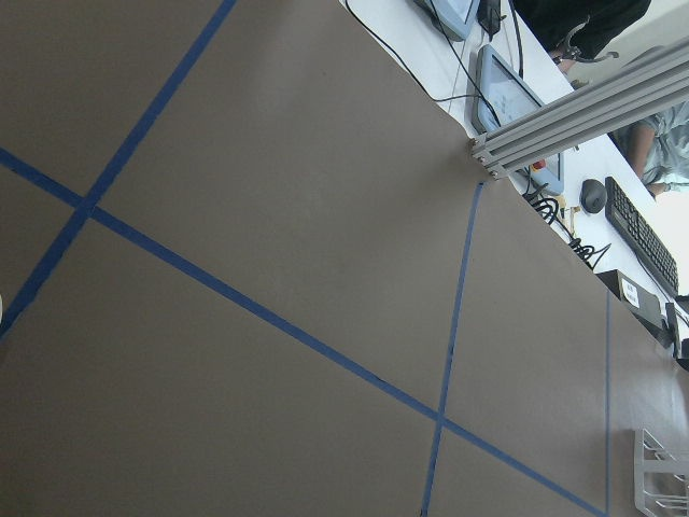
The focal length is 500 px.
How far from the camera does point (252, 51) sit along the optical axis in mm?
494

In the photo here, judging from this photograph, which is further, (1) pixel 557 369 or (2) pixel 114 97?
(1) pixel 557 369

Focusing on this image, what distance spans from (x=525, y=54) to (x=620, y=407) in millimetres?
829

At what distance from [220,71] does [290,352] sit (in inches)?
10.39

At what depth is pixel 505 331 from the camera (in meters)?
0.67

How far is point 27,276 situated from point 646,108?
64.1 centimetres

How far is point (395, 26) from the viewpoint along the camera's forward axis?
865 mm

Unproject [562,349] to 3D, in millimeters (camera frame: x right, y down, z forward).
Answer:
(330, 134, 760)

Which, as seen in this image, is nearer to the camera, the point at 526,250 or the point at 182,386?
the point at 182,386

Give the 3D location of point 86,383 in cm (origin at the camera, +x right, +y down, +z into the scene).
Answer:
(-16.8, 8.0, 32.6)

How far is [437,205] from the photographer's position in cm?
63.6

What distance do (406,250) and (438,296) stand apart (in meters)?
0.07

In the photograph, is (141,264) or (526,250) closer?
(141,264)

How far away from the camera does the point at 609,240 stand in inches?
50.36

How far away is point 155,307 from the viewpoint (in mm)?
368

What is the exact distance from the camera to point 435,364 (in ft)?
1.83

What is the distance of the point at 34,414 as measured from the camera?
303mm

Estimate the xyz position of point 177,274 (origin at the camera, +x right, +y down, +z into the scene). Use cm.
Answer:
(-12.9, 1.0, 38.6)

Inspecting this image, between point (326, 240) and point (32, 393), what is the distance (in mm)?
277

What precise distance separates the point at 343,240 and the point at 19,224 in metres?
0.28

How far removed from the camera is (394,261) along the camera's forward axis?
0.56m

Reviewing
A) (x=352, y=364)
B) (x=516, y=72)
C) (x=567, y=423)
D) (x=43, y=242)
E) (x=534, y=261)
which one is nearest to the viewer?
(x=43, y=242)

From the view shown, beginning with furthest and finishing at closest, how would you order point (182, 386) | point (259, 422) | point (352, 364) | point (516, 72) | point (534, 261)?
1. point (516, 72)
2. point (534, 261)
3. point (352, 364)
4. point (259, 422)
5. point (182, 386)
